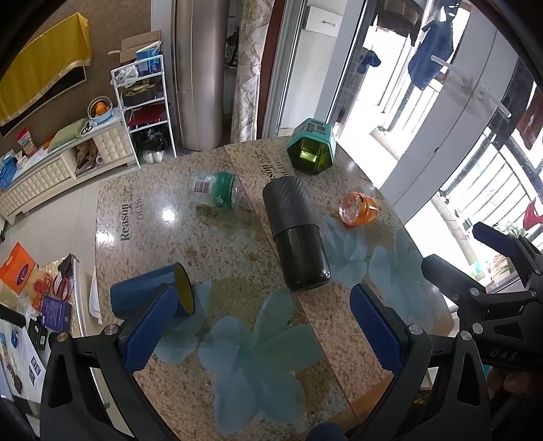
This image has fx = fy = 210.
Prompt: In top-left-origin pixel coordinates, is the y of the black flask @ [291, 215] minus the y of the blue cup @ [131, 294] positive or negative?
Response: negative

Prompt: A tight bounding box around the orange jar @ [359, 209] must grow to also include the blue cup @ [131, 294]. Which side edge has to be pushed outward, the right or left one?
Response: left

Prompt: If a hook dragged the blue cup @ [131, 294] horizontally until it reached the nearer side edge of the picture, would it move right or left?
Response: left

